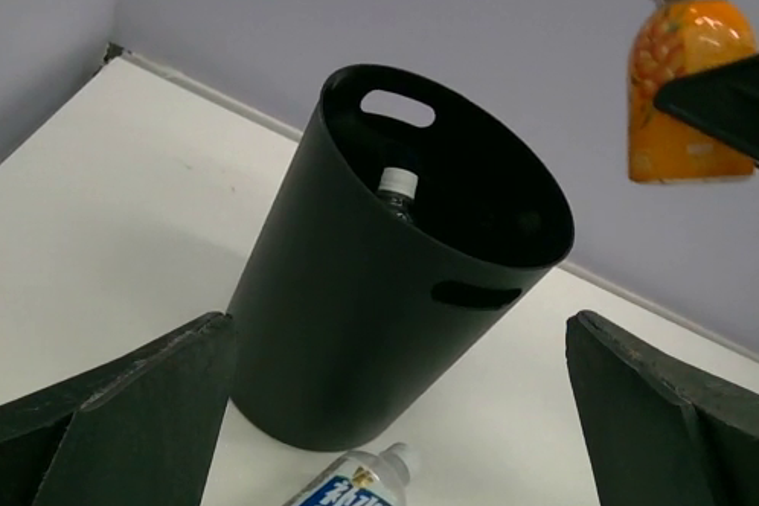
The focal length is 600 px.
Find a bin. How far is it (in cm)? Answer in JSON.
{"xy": [345, 340], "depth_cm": 38.3}
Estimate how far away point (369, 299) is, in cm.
35.4
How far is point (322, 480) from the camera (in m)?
0.404
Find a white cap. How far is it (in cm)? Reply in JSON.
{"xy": [397, 185], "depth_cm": 48.8}
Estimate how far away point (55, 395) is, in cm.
9.2
